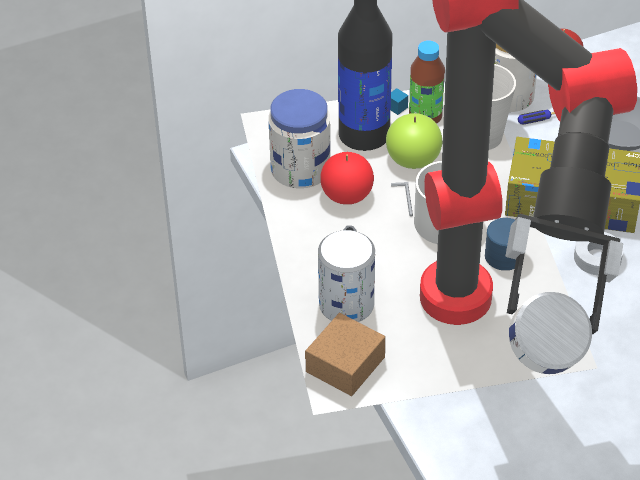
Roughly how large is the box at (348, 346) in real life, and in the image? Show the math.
True size ~ 8.7 cm
Endpoints: (329, 383), (360, 324)
Size in the image = sqrt((360 - 329)**2 + (383 - 324)**2) = 67 px
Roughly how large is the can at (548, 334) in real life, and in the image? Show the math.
True size ~ 8.9 cm
Endpoints: (521, 362), (579, 304)
Size in the image = sqrt((579 - 521)**2 + (362 - 304)**2) = 82 px
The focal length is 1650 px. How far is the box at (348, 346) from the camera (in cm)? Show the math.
Distance from the camera = focal length * true size / size in the image = 1650 * 8.7 / 67 = 214.3 cm
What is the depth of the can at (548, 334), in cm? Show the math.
Distance from the camera = focal length * true size / size in the image = 1650 * 8.9 / 82 = 179.1 cm
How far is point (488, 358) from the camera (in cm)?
213.8
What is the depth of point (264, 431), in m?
3.215
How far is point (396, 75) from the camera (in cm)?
295.1
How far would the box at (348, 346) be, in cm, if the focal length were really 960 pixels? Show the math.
Distance from the camera = focal length * true size / size in the image = 960 * 8.7 / 67 = 124.7 cm
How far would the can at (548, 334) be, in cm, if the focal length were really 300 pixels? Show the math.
Distance from the camera = focal length * true size / size in the image = 300 * 8.9 / 82 = 32.6 cm
